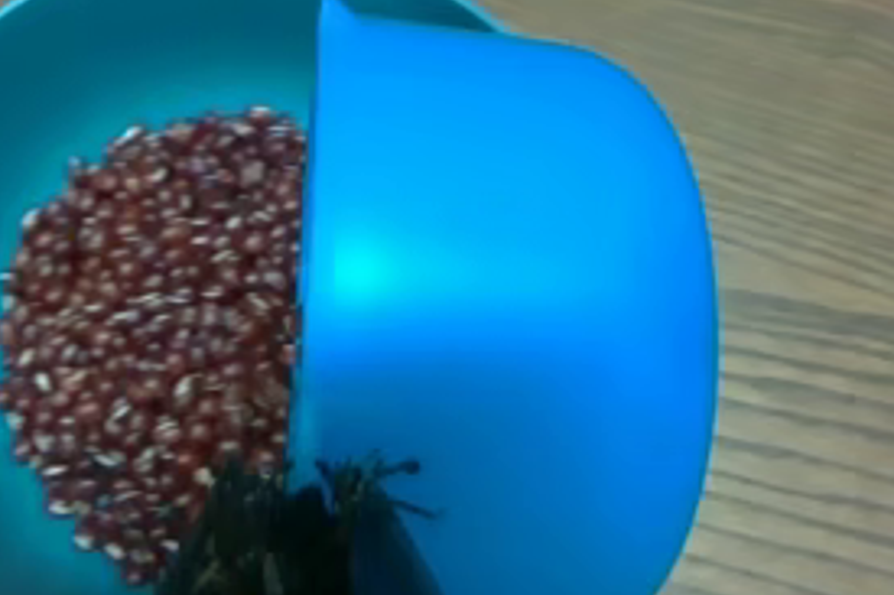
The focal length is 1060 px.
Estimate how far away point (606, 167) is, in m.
0.113
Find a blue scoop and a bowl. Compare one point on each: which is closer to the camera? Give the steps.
Blue scoop: pixel (505, 284), depth: about 10.4 cm
Bowl: pixel (151, 37), depth: about 26.4 cm
Compare the depths: 10.4 < 26.4
Answer: blue scoop
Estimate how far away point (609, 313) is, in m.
0.105
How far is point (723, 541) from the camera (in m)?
0.293
